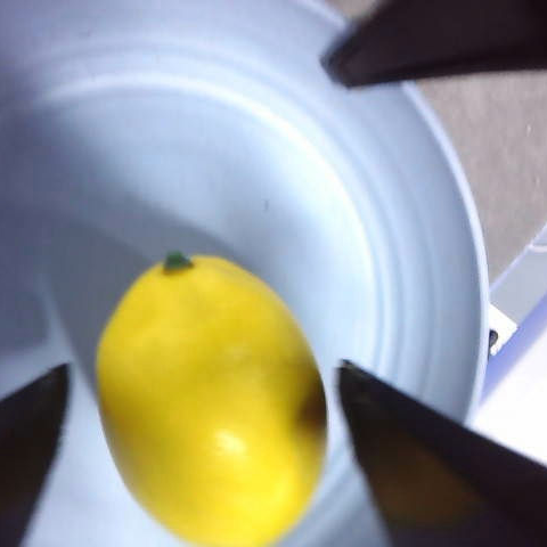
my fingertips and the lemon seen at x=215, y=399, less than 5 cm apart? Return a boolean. True
